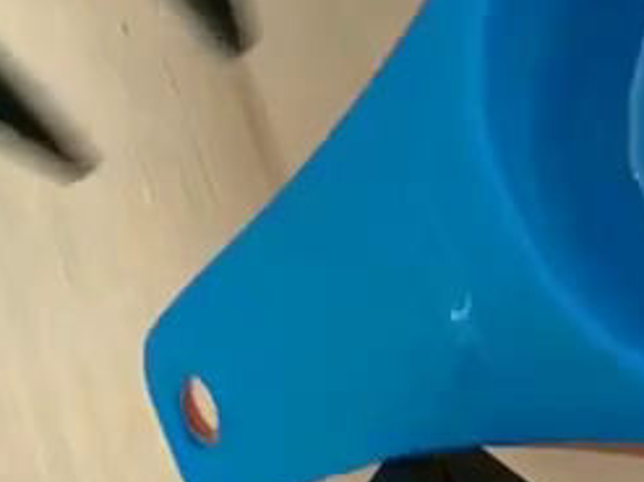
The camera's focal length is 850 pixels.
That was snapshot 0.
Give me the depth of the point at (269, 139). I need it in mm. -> I'd say 167 millimeters.
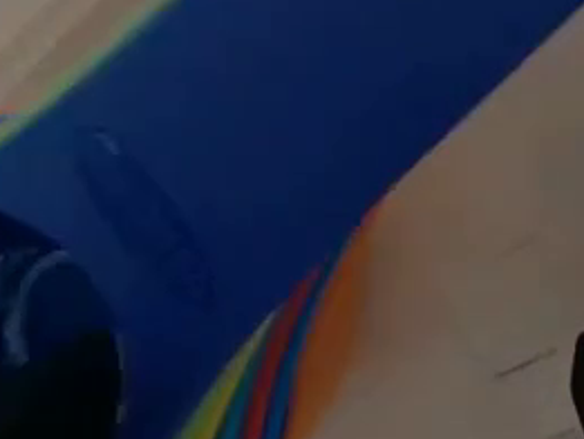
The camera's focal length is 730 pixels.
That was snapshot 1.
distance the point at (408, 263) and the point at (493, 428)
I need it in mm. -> Close to 40 millimeters.
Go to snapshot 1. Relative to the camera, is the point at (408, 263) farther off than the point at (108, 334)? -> yes
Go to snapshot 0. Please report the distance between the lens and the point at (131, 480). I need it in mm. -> It's roughly 177 millimeters from the lens.
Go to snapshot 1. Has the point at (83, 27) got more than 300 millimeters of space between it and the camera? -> no
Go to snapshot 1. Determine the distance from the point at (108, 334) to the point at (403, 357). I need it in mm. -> I get 78 millimeters.
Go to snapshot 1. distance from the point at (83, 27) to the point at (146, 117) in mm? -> Approximately 93 millimeters.
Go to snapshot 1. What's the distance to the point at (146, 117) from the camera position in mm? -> Around 91 millimeters.
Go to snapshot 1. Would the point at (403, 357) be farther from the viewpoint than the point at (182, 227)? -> yes
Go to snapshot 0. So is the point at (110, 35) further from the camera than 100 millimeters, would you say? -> yes
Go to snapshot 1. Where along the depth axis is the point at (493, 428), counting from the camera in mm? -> 154 millimeters, roughly.
